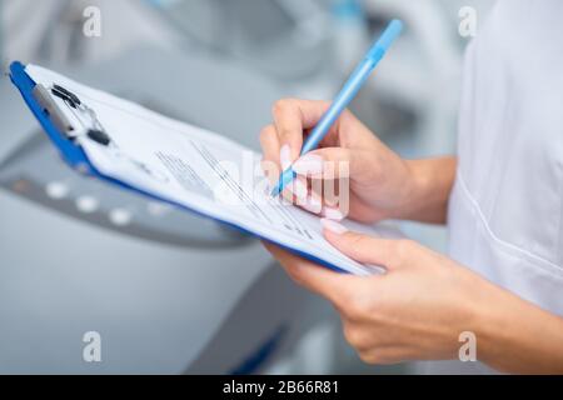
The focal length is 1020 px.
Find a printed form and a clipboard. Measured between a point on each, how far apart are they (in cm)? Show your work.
Printed form: pixel (195, 170), depth ≈ 66.6 cm
Clipboard: pixel (90, 169), depth ≈ 56.4 cm
Offset across the image ≈ 5.0 cm
Depth offset = 66.6 − 56.4 = 10.2 cm
Straight-line distance = √(offset across the image² + depth offset²) = √(5.0² + 10.2²) = 11.4 cm
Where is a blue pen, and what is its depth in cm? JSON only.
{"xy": [344, 96], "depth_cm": 73.9}
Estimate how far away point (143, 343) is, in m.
0.74
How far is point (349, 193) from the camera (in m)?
0.82
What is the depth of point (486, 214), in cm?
77.0
